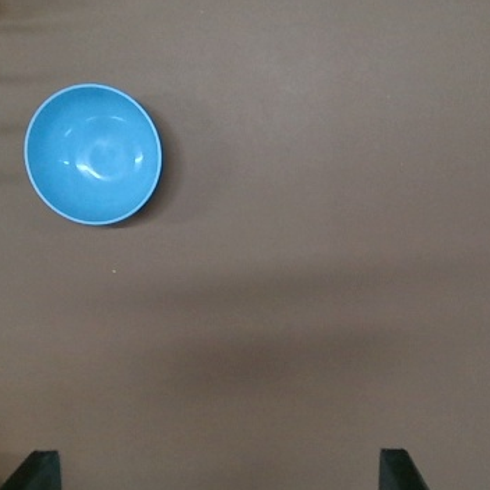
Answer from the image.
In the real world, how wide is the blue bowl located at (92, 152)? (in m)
It's about 0.132 m across.

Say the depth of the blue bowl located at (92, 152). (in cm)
Roughly 55.9 cm from the viewpoint.

